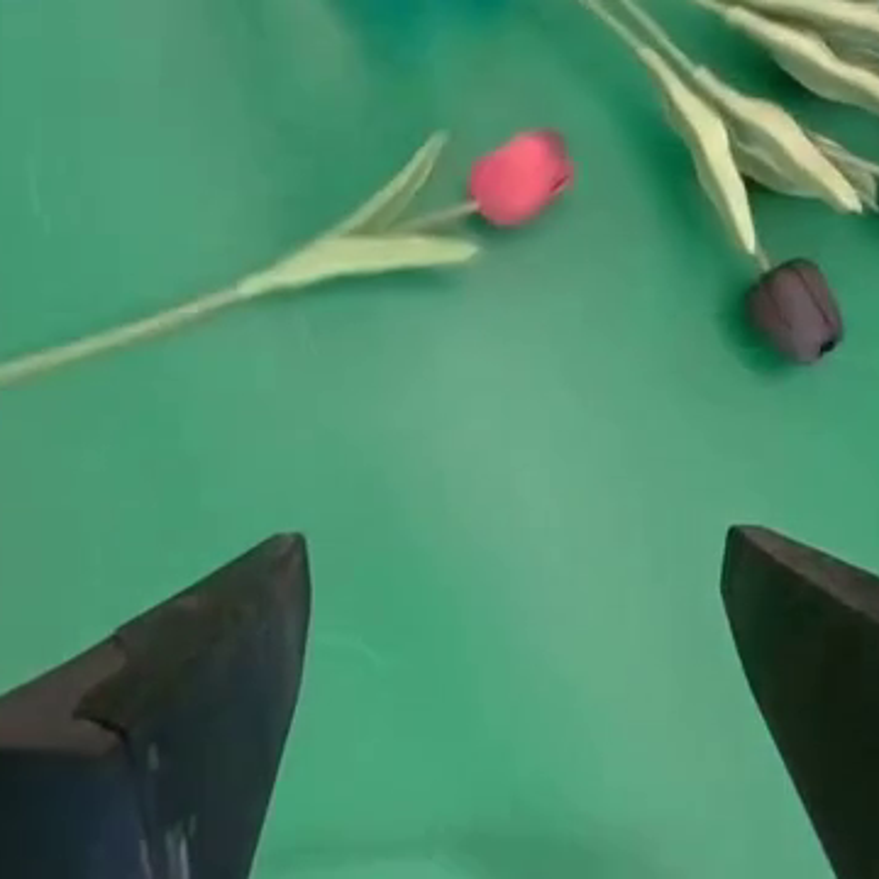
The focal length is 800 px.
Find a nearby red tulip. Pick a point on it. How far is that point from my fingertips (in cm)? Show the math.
Where the fingertips would meet: at (506, 568), depth ≈ 10.9 cm
Nearby red tulip: at (521, 179), depth ≈ 34.2 cm
Forward = object depth − fingertip depth = 34.2 − 10.9 = 23.3 cm
Right of the fingertips ≈ 2.9 cm
Down from the fingertips ≈ -12.8 cm
Total distance = √(forward² + right² + down²) = √(23.3² + 2.9² + (-12.8)²) = 26.7 cm
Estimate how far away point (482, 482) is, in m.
0.355
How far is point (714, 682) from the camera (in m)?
0.346
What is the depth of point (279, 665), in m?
0.101
